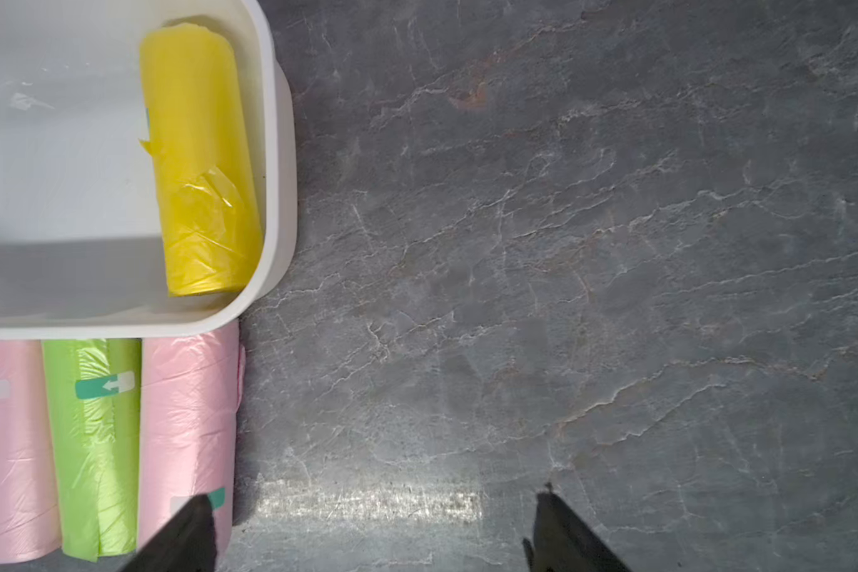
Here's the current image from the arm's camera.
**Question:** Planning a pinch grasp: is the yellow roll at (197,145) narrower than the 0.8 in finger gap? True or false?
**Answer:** false

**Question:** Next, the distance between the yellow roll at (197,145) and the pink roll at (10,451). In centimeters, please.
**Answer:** 19.4 cm

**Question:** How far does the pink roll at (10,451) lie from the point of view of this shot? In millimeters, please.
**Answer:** 237 mm

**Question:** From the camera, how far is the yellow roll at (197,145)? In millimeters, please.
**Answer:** 211 mm

